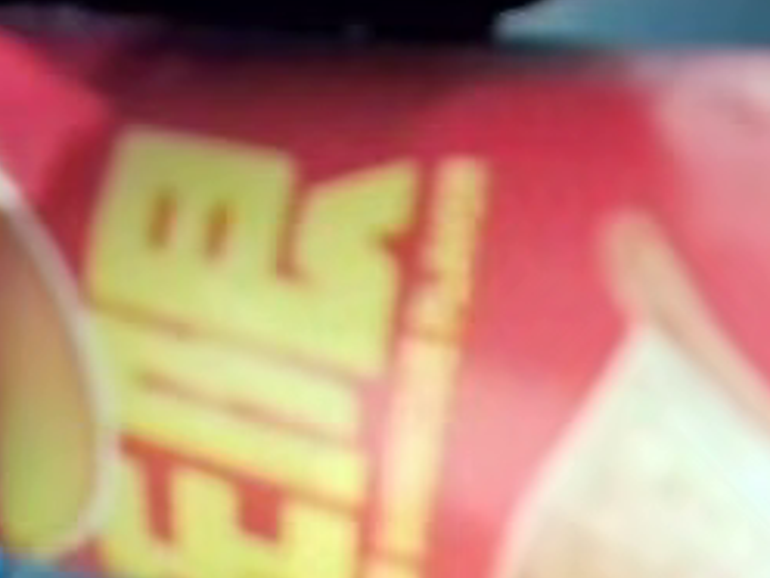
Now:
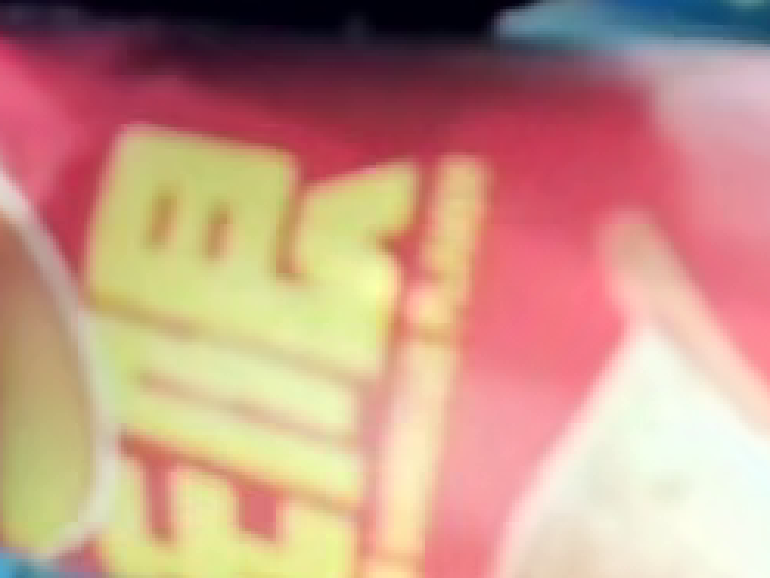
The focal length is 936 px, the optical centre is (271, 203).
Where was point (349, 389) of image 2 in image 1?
moved
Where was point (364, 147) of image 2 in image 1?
moved
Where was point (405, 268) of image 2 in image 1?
moved
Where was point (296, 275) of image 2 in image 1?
moved
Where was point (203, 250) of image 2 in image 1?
moved
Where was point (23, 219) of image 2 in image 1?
moved
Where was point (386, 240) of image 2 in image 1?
moved
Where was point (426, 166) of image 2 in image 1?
moved
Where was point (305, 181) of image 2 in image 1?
moved
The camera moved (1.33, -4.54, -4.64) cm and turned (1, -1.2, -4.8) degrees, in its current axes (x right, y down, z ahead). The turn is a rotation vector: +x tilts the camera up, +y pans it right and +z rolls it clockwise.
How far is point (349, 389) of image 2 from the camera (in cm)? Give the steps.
In image 1: it moved, so can't triangulate
Estimated depth: about 7.8 cm
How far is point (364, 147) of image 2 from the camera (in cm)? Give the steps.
In image 1: it moved, so can't triangulate
Estimated depth: about 7.9 cm
